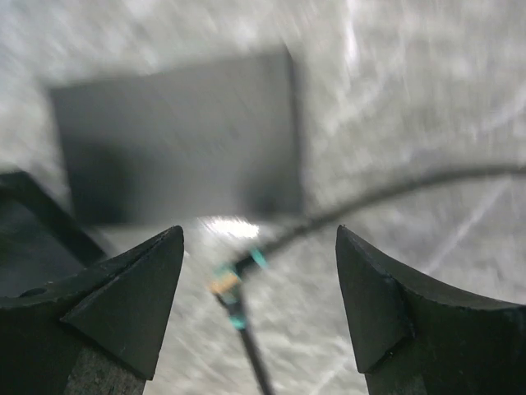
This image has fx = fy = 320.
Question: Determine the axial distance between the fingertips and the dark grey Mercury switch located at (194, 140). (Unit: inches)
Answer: Roughly 2.8 inches

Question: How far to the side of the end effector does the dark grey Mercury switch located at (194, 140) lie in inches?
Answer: Left 1.6 inches

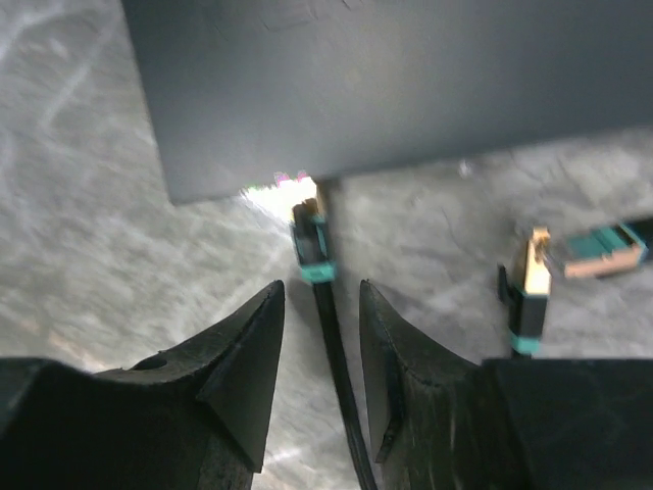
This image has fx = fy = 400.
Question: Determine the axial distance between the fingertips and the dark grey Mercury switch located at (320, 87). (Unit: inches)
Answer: Roughly 1.0 inches

